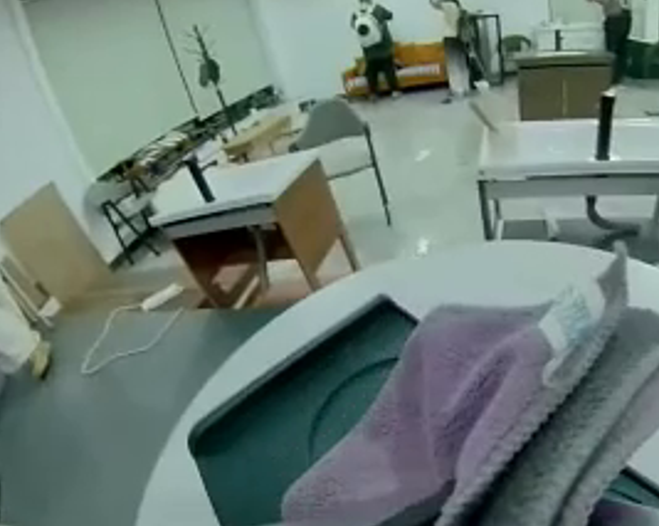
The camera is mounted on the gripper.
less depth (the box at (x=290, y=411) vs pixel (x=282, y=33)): the box at (x=290, y=411)
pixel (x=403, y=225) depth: 2.4 meters
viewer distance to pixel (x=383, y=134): 4.1 meters
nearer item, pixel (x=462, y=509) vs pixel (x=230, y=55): pixel (x=462, y=509)
